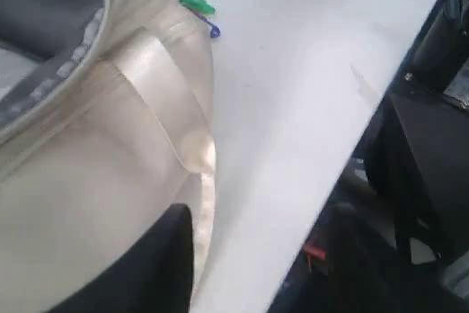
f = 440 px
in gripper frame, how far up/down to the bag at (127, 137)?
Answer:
4.5 cm down
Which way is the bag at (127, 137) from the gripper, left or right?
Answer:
left
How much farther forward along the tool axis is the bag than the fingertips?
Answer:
17.4 cm
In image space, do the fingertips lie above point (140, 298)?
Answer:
yes
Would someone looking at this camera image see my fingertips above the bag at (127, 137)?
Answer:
no
